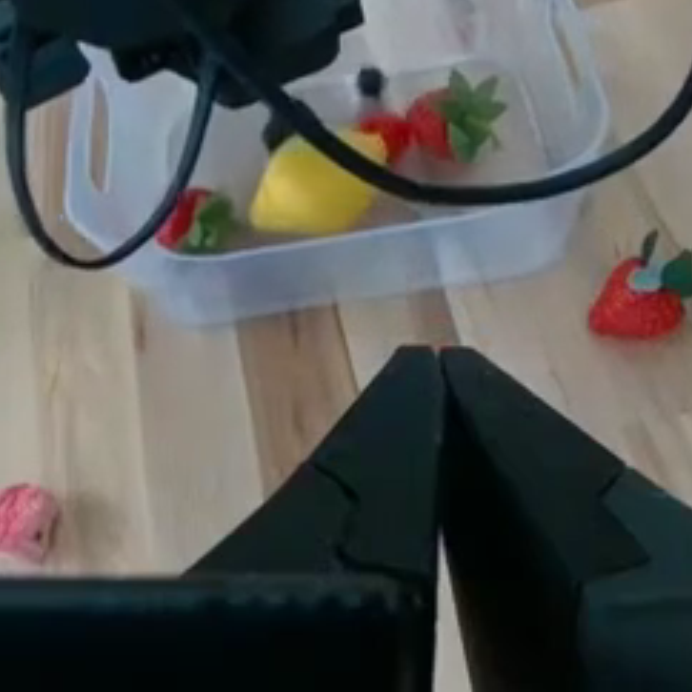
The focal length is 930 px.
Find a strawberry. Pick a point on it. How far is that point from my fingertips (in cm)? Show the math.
Where the fingertips would meet: at (453, 396), depth ≈ 11.0 cm
Strawberry: at (636, 313), depth ≈ 34.5 cm
Ahead = object depth - fingertip depth = 34.5 - 11.0 = 23.5 cm
Right of the fingertips ≈ 9.0 cm
Down from the fingertips ≈ 1.0 cm
Distance = sqrt(ahead^2 + right^2 + down^2) = sqrt(23.5^2 + 9.0^2 + 1.0^2) = 25.2 cm
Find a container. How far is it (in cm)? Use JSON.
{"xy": [470, 10], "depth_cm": 45.2}
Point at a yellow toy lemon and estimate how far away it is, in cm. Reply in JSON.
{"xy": [313, 201], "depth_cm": 37.2}
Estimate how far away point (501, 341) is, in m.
0.357
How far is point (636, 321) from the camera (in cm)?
34.5
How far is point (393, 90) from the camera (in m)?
0.431
